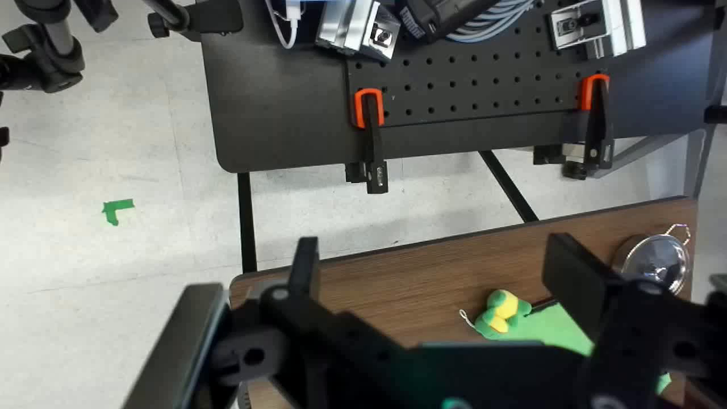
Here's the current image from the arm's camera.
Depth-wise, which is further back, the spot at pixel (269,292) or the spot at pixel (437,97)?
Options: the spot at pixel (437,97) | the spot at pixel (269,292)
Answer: the spot at pixel (437,97)
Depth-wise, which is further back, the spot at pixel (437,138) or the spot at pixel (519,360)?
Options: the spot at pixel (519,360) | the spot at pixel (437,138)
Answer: the spot at pixel (437,138)
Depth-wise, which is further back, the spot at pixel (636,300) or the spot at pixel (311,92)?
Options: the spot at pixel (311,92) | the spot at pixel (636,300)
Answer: the spot at pixel (311,92)
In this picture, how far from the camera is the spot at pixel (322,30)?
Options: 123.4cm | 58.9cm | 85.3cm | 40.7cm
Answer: 40.7cm
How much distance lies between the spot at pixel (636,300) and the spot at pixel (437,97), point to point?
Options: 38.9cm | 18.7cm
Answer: 38.9cm
